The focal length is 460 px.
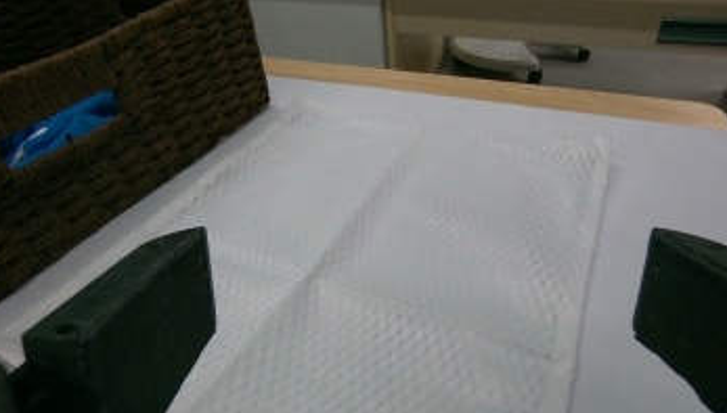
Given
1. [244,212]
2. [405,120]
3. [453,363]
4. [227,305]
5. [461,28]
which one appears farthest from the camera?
[461,28]

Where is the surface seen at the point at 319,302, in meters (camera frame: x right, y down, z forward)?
(-0.024, 0.053, 0.250)

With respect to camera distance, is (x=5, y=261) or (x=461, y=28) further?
(x=461, y=28)

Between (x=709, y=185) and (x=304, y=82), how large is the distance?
0.37 m

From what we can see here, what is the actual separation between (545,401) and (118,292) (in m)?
0.19

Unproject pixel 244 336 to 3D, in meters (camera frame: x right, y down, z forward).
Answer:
(-0.062, 0.068, 0.238)

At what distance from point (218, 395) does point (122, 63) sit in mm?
222

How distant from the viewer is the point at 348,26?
5.065 feet

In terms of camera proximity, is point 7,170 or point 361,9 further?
point 361,9

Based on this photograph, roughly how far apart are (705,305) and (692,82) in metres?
2.11

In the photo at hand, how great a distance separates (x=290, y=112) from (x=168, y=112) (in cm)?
11.7

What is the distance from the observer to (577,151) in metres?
0.34

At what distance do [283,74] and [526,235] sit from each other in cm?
39.3

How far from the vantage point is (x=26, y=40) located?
47.9 cm

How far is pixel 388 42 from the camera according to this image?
1.53 metres

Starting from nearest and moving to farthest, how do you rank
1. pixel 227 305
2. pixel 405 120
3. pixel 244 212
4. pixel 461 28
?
pixel 227 305
pixel 244 212
pixel 405 120
pixel 461 28

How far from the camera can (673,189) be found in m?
0.30

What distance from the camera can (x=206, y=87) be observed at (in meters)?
0.37

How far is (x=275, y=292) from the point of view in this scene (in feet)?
0.85

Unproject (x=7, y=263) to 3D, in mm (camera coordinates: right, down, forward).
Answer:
(-210, 33, 275)

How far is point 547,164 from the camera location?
33.2cm

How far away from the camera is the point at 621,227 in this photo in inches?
10.83
